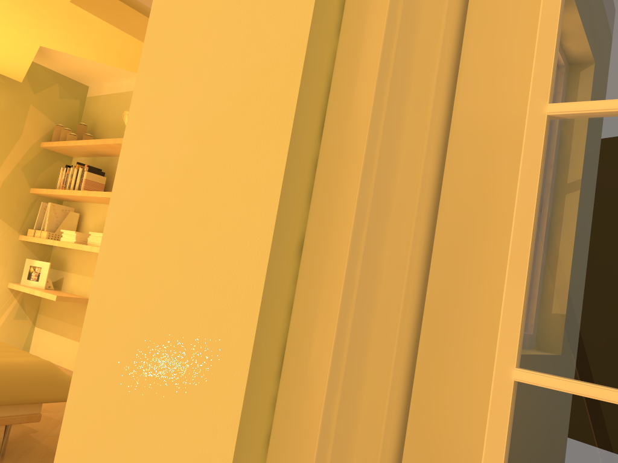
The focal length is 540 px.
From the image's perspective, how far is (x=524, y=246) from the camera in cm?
65

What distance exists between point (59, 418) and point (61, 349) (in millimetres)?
1499

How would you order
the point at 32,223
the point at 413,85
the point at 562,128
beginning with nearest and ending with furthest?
the point at 562,128 → the point at 413,85 → the point at 32,223

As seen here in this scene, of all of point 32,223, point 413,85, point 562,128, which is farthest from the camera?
point 32,223

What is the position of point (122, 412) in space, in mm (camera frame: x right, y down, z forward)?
(-254, 246, 727)

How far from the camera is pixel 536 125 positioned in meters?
0.67

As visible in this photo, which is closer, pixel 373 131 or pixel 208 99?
pixel 373 131

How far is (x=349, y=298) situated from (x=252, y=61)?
0.34 m

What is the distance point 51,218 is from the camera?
14.2 feet

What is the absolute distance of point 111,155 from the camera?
4375mm

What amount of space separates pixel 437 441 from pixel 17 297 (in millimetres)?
4605

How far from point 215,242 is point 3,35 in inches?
134

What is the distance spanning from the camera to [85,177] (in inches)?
162

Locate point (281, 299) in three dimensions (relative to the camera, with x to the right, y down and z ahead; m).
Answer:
(-0.03, 0.08, 0.65)

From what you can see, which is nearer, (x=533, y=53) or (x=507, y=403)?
(x=507, y=403)

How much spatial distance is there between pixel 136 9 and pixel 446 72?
2974 millimetres

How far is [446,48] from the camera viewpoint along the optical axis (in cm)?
73

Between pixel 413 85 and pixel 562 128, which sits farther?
pixel 413 85

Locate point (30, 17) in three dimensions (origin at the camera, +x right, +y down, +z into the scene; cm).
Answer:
(-155, -119, 298)

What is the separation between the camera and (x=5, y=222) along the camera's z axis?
4.34 meters

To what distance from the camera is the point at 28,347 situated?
4564 mm

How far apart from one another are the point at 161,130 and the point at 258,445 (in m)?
0.46

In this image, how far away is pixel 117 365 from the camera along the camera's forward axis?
2.46 ft
